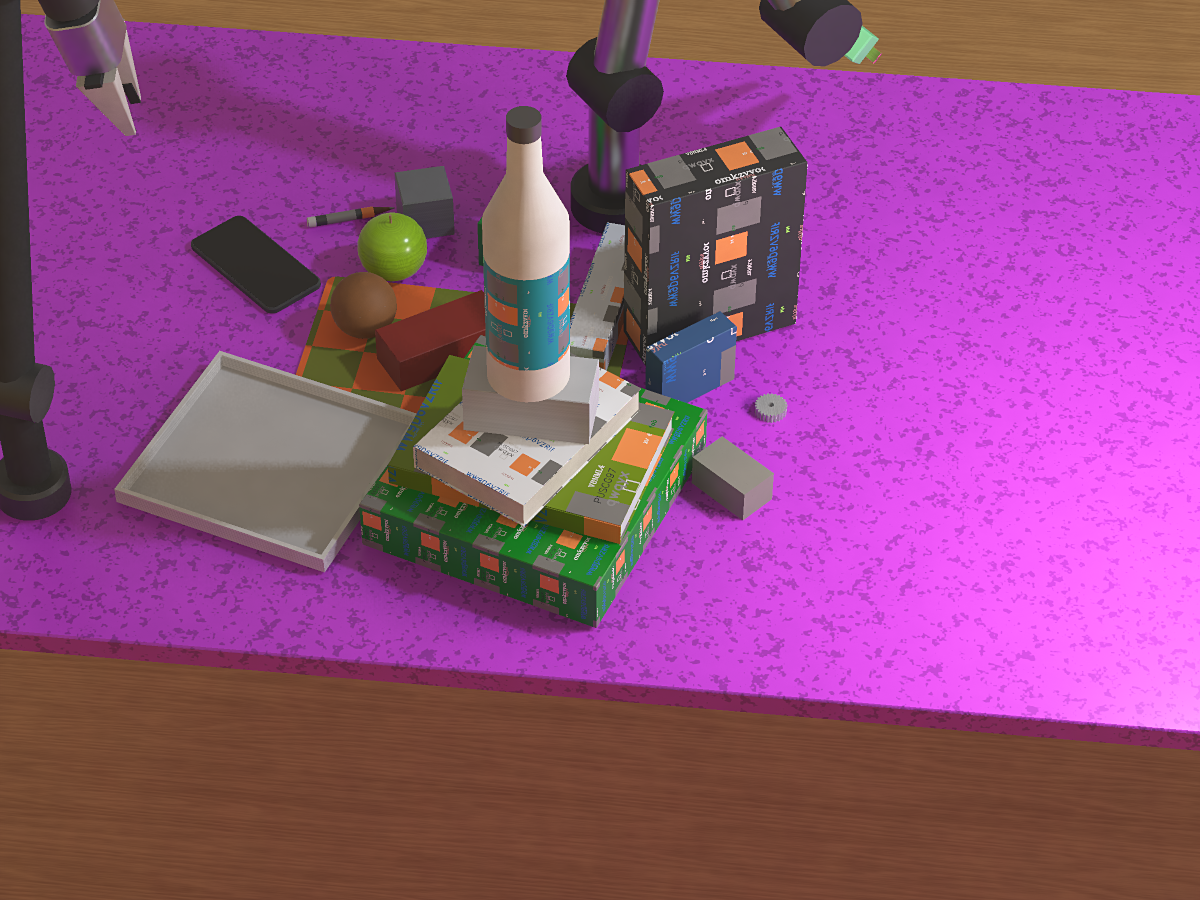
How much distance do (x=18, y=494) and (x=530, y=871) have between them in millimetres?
948

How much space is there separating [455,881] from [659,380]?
2.793 ft

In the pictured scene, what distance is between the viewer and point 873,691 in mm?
2604

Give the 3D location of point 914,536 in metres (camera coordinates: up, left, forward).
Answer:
(-0.082, -0.297, 2.735)

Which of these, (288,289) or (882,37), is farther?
(882,37)

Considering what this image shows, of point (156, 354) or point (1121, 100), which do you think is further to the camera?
point (1121, 100)

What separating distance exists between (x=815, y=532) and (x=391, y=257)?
532 millimetres

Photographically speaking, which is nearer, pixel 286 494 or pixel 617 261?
pixel 286 494

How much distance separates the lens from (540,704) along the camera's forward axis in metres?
3.585

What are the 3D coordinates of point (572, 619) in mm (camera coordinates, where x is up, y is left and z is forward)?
(-156, 25, 2656)

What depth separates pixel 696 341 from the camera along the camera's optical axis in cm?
281.2

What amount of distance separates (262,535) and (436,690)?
92.9cm

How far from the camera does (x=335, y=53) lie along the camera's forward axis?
10.626 feet

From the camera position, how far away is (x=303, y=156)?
311.5 centimetres

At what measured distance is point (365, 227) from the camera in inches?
116.07

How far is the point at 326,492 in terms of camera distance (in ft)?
9.065

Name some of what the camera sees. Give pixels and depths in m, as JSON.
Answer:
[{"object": "tray", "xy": [266, 460], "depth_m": 2.792}, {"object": "box", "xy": [601, 300], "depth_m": 2.900}]

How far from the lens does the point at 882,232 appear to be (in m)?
3.034
